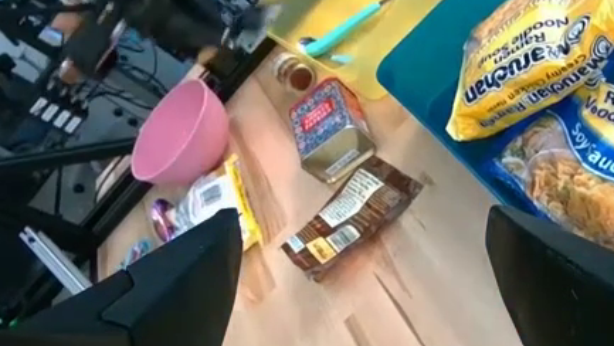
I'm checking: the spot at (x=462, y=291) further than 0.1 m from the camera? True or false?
True.
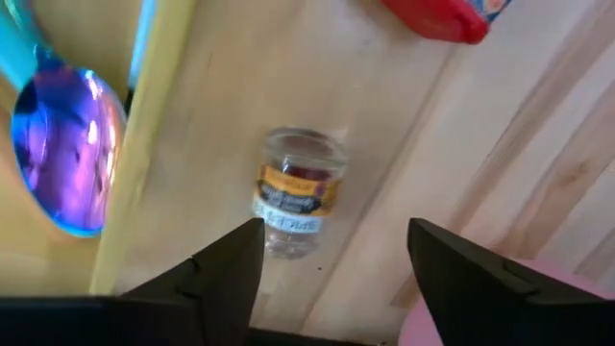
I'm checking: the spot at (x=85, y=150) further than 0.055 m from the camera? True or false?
True.
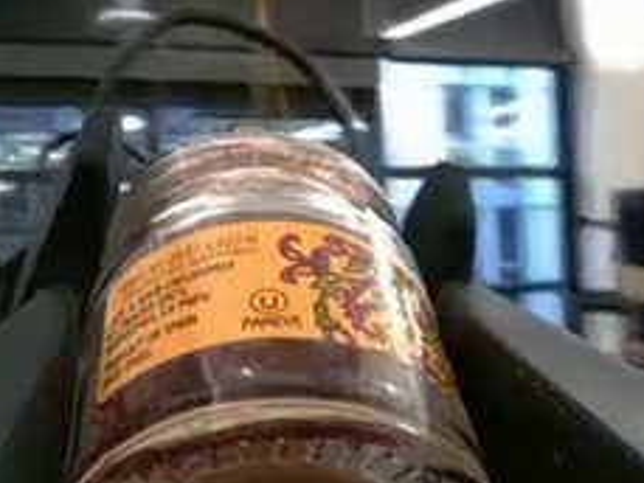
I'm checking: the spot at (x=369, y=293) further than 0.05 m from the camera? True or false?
True.
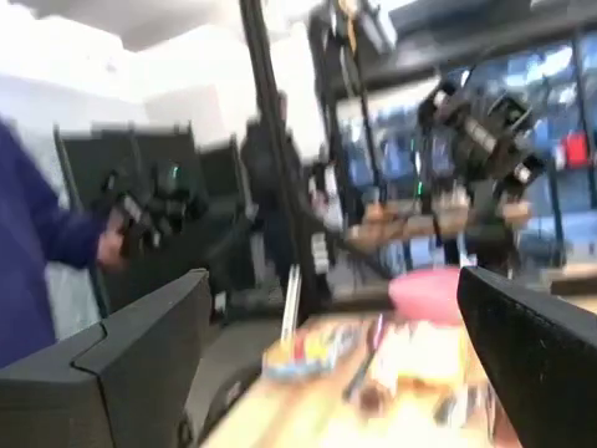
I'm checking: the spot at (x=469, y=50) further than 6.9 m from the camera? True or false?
False.
